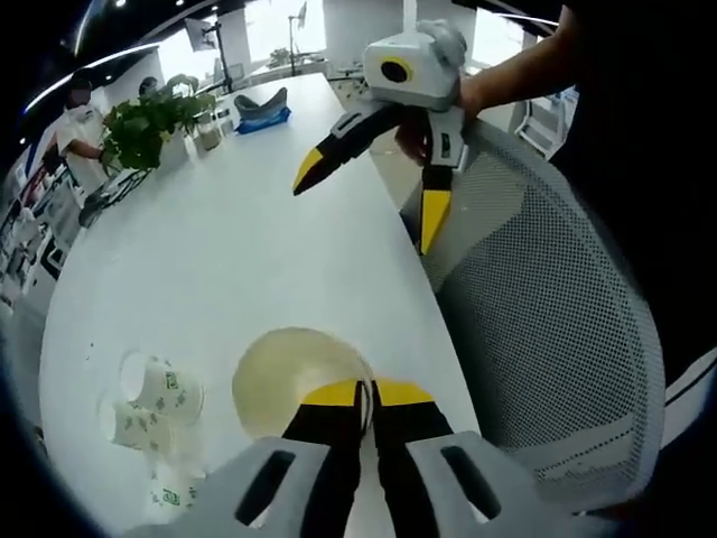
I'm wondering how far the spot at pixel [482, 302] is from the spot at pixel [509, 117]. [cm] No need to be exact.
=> About 234 centimetres apart.
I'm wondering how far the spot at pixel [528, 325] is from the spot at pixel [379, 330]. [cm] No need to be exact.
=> About 16 centimetres apart.
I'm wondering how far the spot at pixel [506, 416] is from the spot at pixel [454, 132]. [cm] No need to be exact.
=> About 29 centimetres apart.
